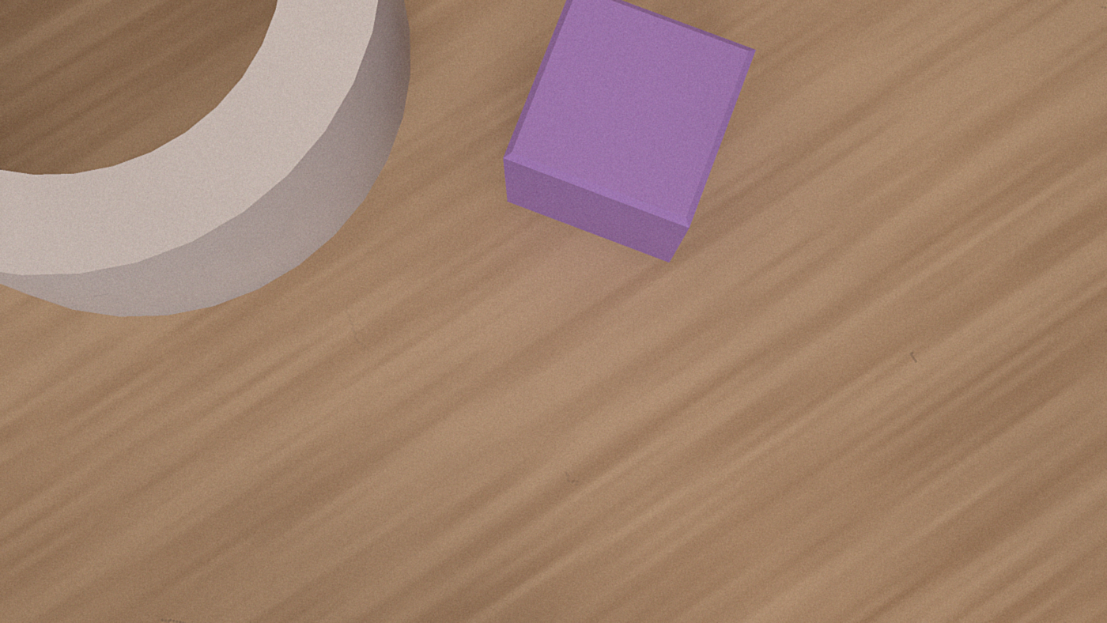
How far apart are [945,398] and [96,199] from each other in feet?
0.544

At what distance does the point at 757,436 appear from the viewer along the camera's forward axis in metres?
0.247

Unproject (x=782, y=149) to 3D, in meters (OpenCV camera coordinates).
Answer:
(0.048, -0.034, 0.256)

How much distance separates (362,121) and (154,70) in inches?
2.41

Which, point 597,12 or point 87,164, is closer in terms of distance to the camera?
point 597,12

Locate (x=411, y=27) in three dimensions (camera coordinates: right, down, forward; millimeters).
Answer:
(-30, -60, 259)

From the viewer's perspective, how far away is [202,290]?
0.234 m

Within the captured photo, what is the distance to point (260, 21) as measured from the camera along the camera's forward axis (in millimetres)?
258

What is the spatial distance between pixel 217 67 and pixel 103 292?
61 mm

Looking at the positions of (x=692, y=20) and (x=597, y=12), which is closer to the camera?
(x=597, y=12)

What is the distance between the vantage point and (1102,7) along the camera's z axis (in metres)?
0.261

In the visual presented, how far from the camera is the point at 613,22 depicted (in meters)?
0.222

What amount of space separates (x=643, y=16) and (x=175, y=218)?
0.090 m

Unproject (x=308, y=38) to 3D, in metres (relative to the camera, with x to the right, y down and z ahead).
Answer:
(-0.042, -0.046, 0.208)

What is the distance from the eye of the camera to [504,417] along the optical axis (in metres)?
0.247

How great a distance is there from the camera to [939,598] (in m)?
0.243

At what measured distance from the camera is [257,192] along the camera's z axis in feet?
0.668

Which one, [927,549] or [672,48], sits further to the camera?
[927,549]

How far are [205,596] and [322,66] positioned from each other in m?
0.107

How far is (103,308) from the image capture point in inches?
9.37

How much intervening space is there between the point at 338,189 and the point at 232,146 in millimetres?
31
